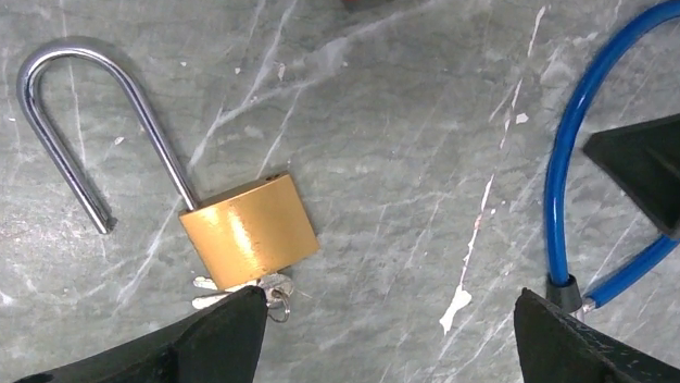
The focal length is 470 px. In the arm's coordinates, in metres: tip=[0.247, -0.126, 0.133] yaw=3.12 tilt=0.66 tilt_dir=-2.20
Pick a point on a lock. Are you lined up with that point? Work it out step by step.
Lock: at (248, 226)
Spot straight below the gripper: (305, 198)
Offset right in the image ~ -0.033 m
Offset up in the image ~ -0.007 m
Image right, in the arm's axes = (cos(yaw), sin(yaw)) = (cos(3.12), sin(3.12)) = (-1.000, 0.022)
Image up, in the arm's axes = (-sin(yaw), cos(yaw)) = (-0.022, -1.000)
Move = offset right * image right + offset up * image up = -0.033 * (-1.000, 0.022) + (-0.007) * (-0.022, -1.000) = (0.033, 0.006) m
Target = tip + move = (0.247, -0.126) + (0.033, 0.006) = (0.280, -0.120) m
Distance to move = sqrt(0.033**2 + 0.006**2) = 0.034 m
Lined up (within 0.02 m)? 0.034 >= 0.02, so no
